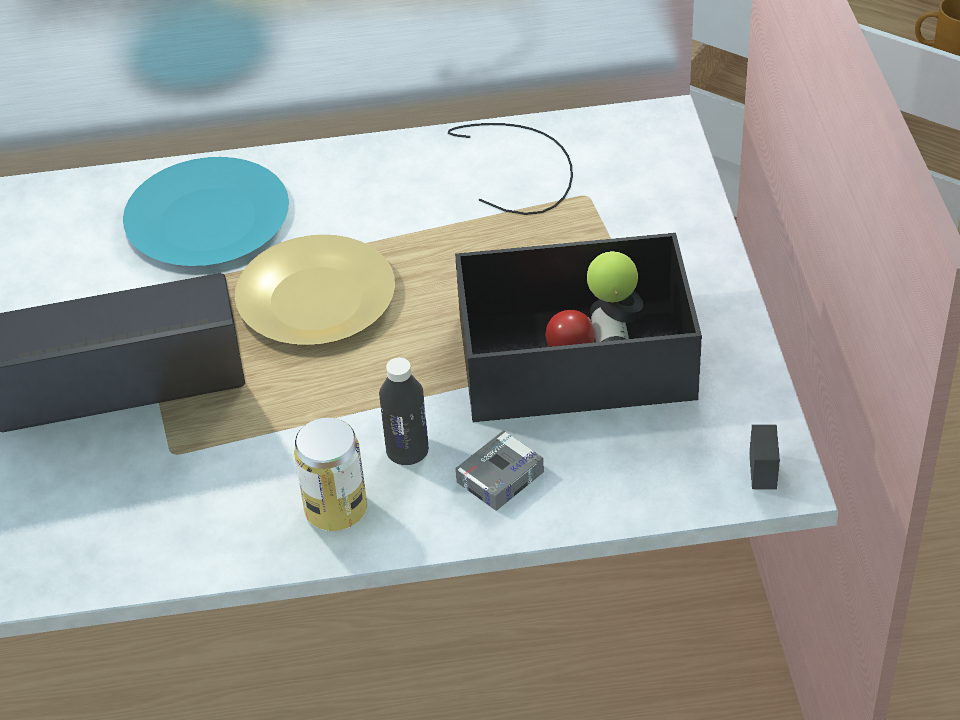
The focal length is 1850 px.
Input: Q: distance between the laptop near (x=118, y=362) and the bottle near (x=403, y=414)? In m, please. Digits only.
Output: 0.4
Input: Looking at this photo, what's the depth of the point at (x=789, y=65)? In m, please. Digits only.
Output: 2.6
Input: please estimate depth for the bottle near (x=403, y=414)
In m, please. Digits only.
Output: 2.3
Input: So is the laptop near (x=118, y=362) further from the camera than 0.94 meters, would you say?
Output: Yes.
Input: Who is nearer to the camera, the point at (x=220, y=366) or the point at (x=273, y=693)?
Output: point at (x=220, y=366)
Input: From where the camera sits, does the point at (x=513, y=135) lie nearer than the point at (x=671, y=514)?
Output: No.
